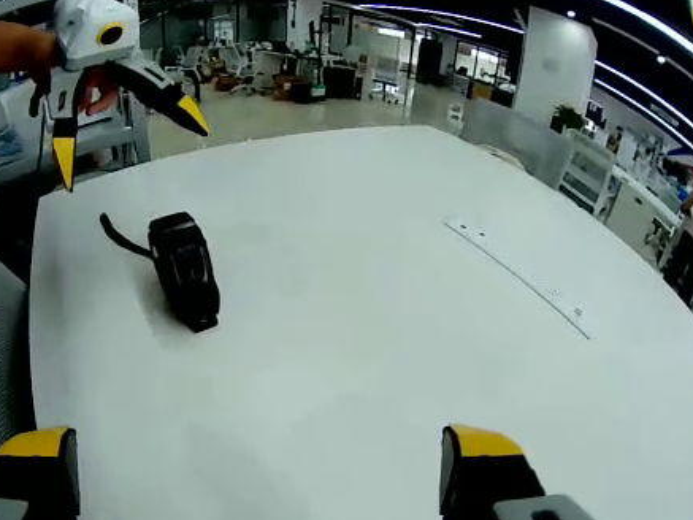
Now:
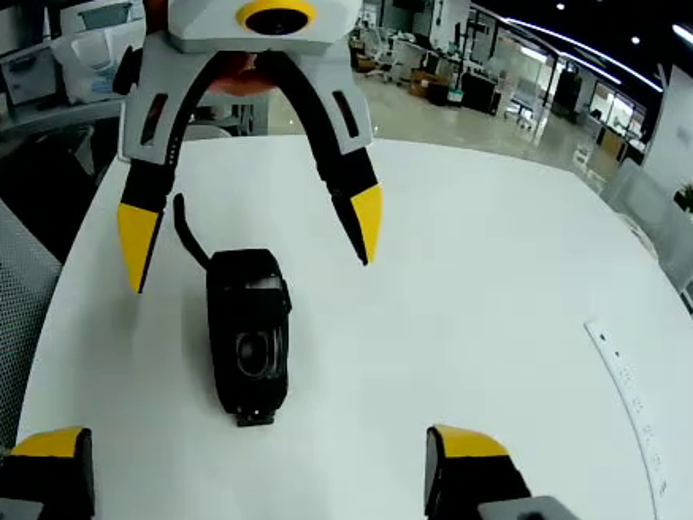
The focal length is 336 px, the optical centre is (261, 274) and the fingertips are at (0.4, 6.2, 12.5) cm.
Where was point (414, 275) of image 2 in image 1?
[296, 223]
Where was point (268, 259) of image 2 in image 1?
[186, 215]
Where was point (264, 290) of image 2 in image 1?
[185, 228]
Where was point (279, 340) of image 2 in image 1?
[204, 256]
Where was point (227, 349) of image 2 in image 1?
[169, 271]
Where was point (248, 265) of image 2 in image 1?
[178, 222]
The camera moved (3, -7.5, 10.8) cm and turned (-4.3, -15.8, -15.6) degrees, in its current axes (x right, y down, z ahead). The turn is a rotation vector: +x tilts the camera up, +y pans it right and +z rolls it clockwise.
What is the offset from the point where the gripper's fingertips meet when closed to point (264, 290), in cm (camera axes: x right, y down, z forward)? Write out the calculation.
Match in image 1: (185, 228)
Lens distortion: small
With the camera's turn undone = (185, 228) rotated by (4.3, 15.8, 15.6) degrees = (296, 197)
Shift in y = 197 - 290 = -93 px
Pixels from centre = 197 - 274 = -77 px
Depth = (focal length * move down - pixels from centre * move ahead) / shift = (336 * (-7.5) - (-77) * 10.8) / (-93) = (-2520 - (-831.6)) / (-93) = -1688.4 / (-93) = 18.2 cm
Right of the camera = (x - centre x) * depth / focal length = (264 - 261) * 18.2 / 336 = 0.2 cm
Down from the camera = (y - centre y) * depth / focal length = (290 - 274) * 18.2 / 336 = 0.9 cm
Offset = (right, down, depth) - fingertips = (0.2, 0.9, 18.2) - (0.4, 6.2, 12.5) = (-0.2, -5.3, 5.7) cm
Is that point where the fingertips would close? no
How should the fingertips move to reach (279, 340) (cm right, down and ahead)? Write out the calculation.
Match in image 1: (204, 256)
Lens distortion: small
With the camera's turn undone = (204, 256) rotated by (4.3, 15.8, 15.6) degrees = (307, 229)
Shift in y = 229 - 340 = -111 px
Pixels from centre = 229 - 274 = -45 px
Depth = (focal length * move down - pixels from centre * move ahead) / shift = (336 * (-7.5) - (-45) * 10.8) / (-111) = (-2520 - (-486)) / (-111) = -2034 / (-111) = 18.3 cm
Right of the camera = (x - centre x) * depth / focal length = (279 - 261) * 18.3 / 336 = 1.0 cm
Down from the camera = (y - centre y) * depth / focal length = (340 - 274) * 18.3 / 336 = 3.6 cm
Offset = (right, down, depth) - fingertips = (1.0, 3.6, 18.3) - (0.4, 6.2, 12.5) = (0.6, -2.6, 5.8) cm
Is that point where the fingertips would close? no
